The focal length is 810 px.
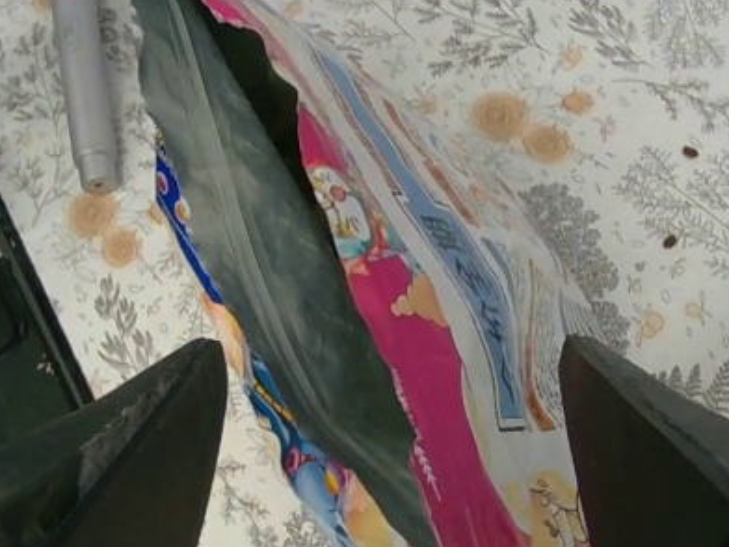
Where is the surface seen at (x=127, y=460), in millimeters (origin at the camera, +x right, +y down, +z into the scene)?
(-28, 22, 98)

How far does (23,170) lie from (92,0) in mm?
150

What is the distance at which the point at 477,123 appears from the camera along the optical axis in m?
0.562

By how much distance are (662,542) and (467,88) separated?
51.1cm

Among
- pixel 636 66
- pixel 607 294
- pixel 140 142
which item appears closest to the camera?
pixel 607 294

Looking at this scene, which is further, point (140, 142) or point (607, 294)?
point (140, 142)

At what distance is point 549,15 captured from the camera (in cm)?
58.3

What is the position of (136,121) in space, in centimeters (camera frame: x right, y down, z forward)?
(-17.3, -11.6, 61.7)

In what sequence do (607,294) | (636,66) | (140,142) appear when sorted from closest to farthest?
(607,294) → (636,66) → (140,142)

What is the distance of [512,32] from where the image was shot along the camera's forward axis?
1.916 feet

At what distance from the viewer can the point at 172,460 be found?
4.54 inches

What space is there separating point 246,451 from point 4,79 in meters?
0.382

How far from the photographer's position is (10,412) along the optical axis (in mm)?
546

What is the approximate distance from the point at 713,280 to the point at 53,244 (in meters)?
0.456

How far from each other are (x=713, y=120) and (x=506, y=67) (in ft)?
0.481

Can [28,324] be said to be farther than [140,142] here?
No

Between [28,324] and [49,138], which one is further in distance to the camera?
[49,138]

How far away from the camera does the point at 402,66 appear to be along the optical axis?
0.592m

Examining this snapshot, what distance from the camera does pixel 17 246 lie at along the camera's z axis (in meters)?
0.605

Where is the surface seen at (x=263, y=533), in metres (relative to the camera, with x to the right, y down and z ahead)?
(-0.060, 0.155, 0.489)

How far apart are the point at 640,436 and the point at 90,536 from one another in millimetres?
66

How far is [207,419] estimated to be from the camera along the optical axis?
137 millimetres

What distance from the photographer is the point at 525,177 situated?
541 millimetres
